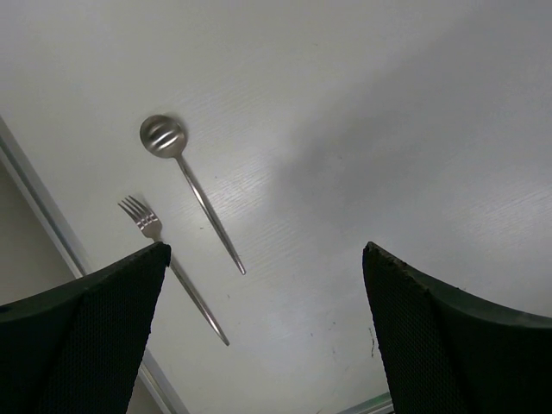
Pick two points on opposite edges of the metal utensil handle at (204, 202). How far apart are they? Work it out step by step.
Actual size: about 16.1 cm
Edges: (179, 157), (244, 274)
Apparent size = sqrt((244 - 179)^2 + (274 - 157)^2) = 134 px
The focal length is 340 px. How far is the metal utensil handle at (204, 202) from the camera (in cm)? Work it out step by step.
Distance from the camera = focal length * actual size / apparent size = 340 * 16.1 / 134 = 40.9 cm
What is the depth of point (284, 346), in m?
0.431
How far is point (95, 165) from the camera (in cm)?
41.3
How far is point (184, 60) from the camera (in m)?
0.385
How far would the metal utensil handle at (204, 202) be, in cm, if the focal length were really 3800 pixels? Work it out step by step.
Distance from the camera = focal length * actual size / apparent size = 3800 * 16.1 / 134 = 456.6 cm
